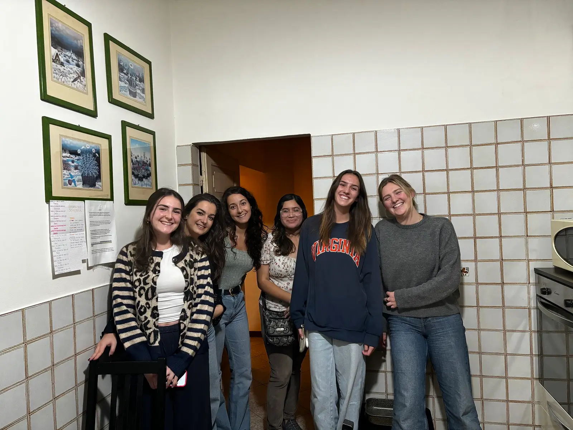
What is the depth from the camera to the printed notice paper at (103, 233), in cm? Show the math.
Edge pixels: (99, 200), (102, 263)
Actual span across the view ≈ 30.5 cm
Span in pixels = √((102 − 99)² + (263 − 200)²) = 63 px
Focal length ≈ 370 px
Depth = focal length × actual span / span in pixels = 370 × 30.5 / 63 = 179.1 cm
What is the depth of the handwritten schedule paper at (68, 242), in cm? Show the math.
Edge pixels: (66, 200), (70, 272)
Actual span across the view ≈ 30.7 cm
Span in pixels = √((70 − 66)² + (272 − 200)²) = 72 px
Depth = focal length × actual span / span in pixels = 370 × 30.7 / 72 = 157.8 cm
